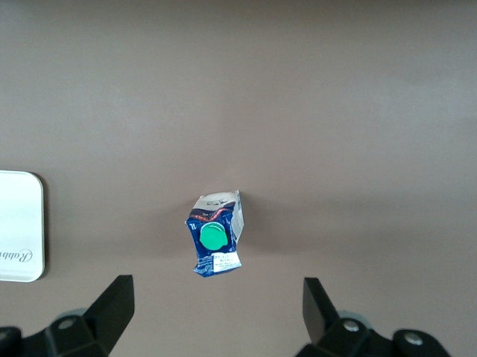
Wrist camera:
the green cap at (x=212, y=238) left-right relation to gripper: Left
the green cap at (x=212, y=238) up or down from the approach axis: Down
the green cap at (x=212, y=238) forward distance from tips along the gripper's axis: 19 cm
